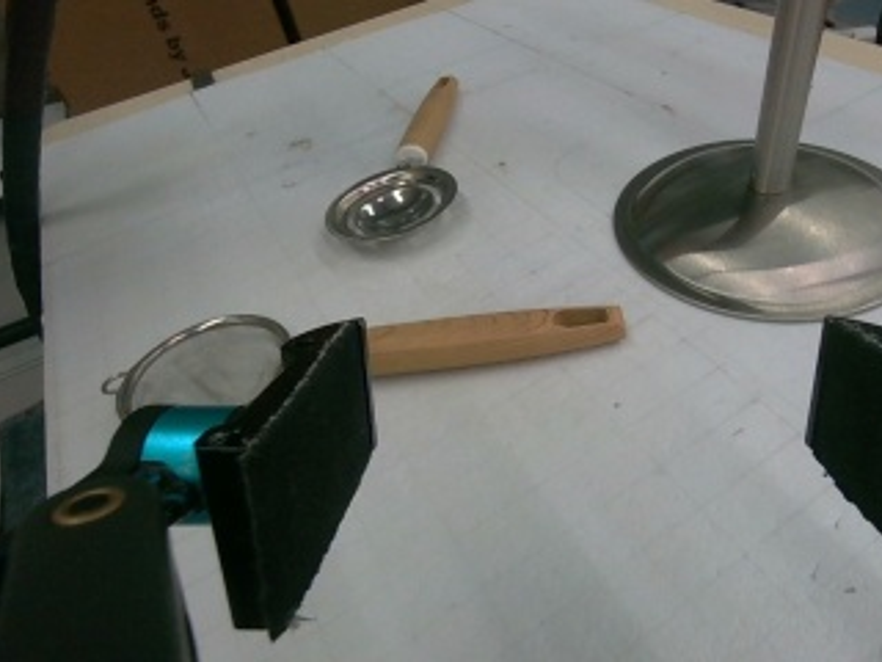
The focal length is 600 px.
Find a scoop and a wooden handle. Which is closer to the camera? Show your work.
Scoop: pixel (392, 202), depth ≈ 33.0 cm
Wooden handle: pixel (445, 343), depth ≈ 23.8 cm
Compare the depths: 23.8 < 33.0
Closer to the camera: wooden handle
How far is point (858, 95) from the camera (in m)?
0.37
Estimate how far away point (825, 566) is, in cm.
17.3
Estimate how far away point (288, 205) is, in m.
0.37
